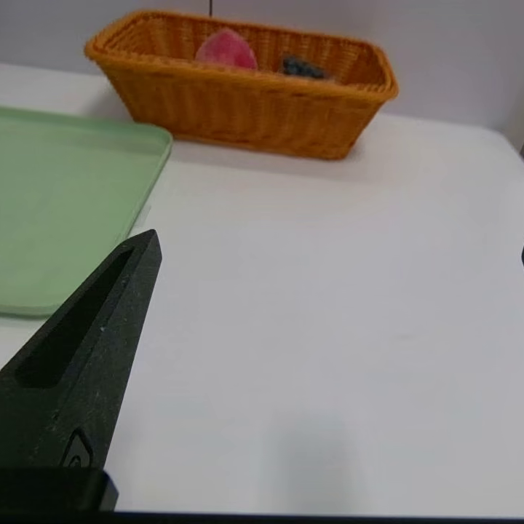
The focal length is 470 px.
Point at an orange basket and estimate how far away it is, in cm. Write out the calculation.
Pixel: (261, 110)
Opposite edges: (97, 63), (380, 105)
Span in pixels = √((380 − 97)² + (105 − 63)²) = 286 px
True span ≈ 25.3 cm
Depth = focal length × true span ÷ span in pixels = 470 × 25.3 ÷ 286 = 41.6 cm
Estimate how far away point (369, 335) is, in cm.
30.6
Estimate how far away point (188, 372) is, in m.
0.264
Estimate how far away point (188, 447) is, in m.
0.230
